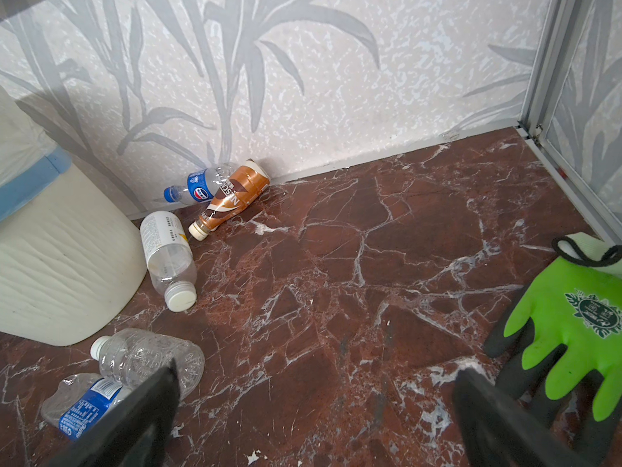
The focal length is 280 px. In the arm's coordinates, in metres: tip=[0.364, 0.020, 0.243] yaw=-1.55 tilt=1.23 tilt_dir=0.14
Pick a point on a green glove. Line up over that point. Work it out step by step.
Green glove: at (595, 336)
Going straight down, the gripper lands at: (388, 452)
Offset right in the picture ~ 0.198 m
Offset up in the picture ~ 0.070 m
Picture right, in the arm's axes = (cos(yaw), sin(yaw)) = (cos(-1.55), sin(-1.55)) = (0.021, -1.000)
Picture up, in the arm's axes = (-sin(yaw), cos(yaw)) = (1.000, 0.021)
Move = offset right * picture right + offset up * picture up = 0.198 * (0.021, -1.000) + 0.070 * (1.000, 0.021) = (0.074, -0.197) m
Goal = tip + move = (0.364, 0.020) + (0.074, -0.197) = (0.438, -0.177) m
Distance to move = sqrt(0.074**2 + (-0.197)**2) = 0.210 m
Lined up before the move (within 0.02 m)? 0.210 >= 0.02, so no
